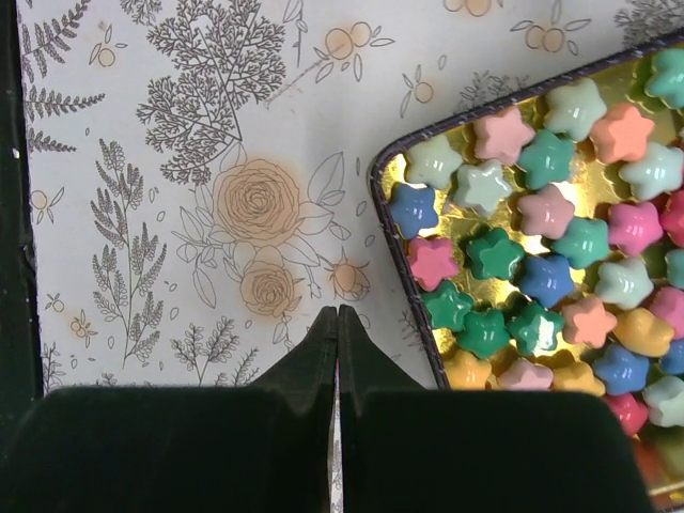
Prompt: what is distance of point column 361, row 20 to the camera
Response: 17.7 cm

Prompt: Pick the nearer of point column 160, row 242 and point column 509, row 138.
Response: point column 509, row 138

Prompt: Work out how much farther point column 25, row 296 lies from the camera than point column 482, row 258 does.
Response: 3.0 cm

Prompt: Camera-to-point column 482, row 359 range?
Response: 19.0 cm

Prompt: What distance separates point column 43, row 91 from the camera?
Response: 18.5 cm

